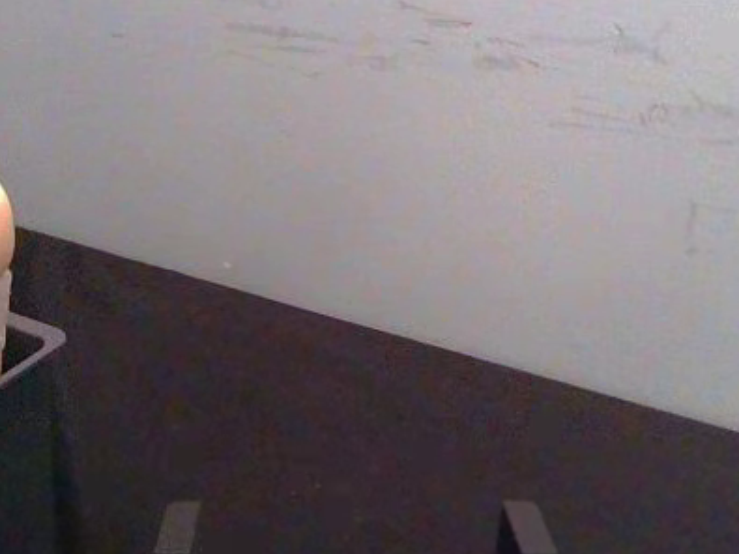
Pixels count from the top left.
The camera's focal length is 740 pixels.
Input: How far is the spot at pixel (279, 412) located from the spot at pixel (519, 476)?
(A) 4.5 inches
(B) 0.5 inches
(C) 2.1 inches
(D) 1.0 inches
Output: A
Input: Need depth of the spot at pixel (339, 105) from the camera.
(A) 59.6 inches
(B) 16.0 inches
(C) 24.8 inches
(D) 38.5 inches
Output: B
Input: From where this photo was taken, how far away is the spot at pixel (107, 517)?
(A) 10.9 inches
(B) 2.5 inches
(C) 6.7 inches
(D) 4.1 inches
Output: A
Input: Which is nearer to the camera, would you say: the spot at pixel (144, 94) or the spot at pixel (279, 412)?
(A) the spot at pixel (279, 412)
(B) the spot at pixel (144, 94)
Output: A
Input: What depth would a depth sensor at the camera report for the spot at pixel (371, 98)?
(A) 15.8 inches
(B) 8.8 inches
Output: A
